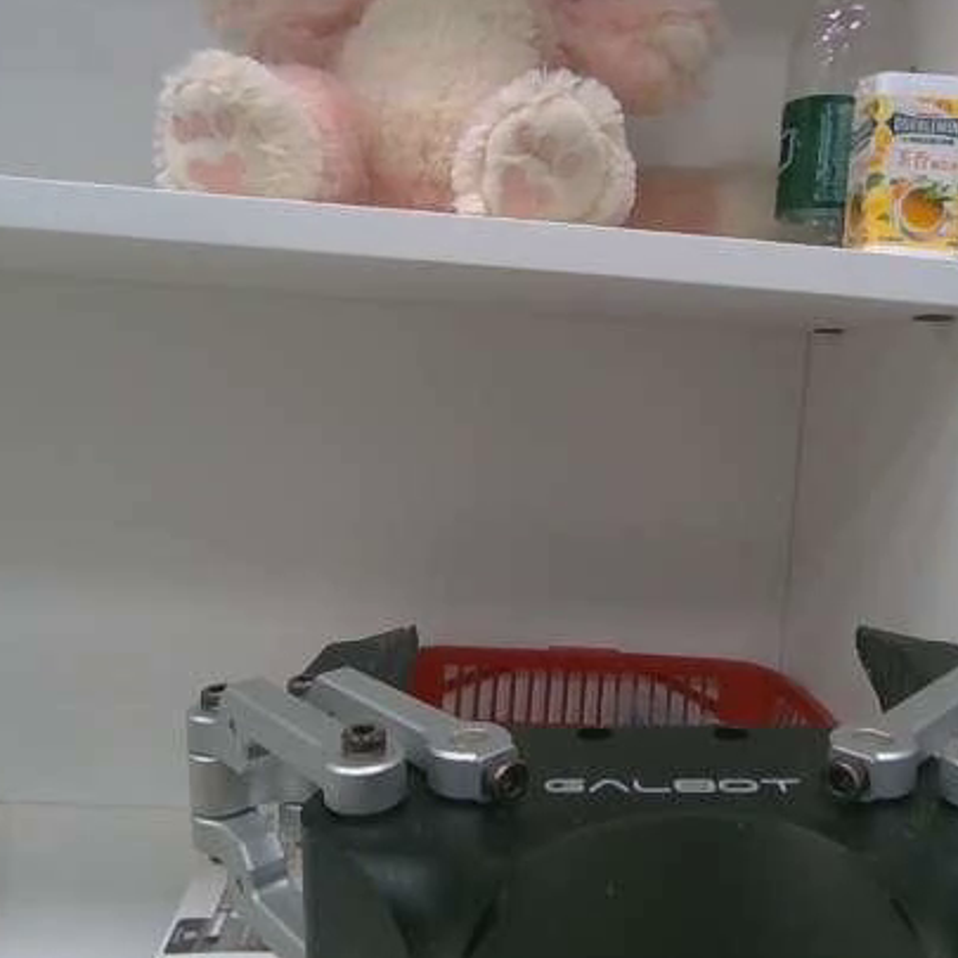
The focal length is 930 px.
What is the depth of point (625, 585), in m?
0.592
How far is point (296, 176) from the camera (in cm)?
36.8
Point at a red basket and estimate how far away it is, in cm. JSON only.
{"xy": [481, 684], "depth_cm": 57.6}
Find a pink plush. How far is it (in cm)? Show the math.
Pixel: (467, 81)
Edge pixels: (217, 11), (713, 46)
Size in the image = √((713 - 217)² + (46 - 11)²) = 497 px
Actual size ≈ 24.1 cm
Distance from the camera = focal length × actual size / size in the image = 930 × 24.1 / 497 = 45.1 cm
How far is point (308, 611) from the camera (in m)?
0.575
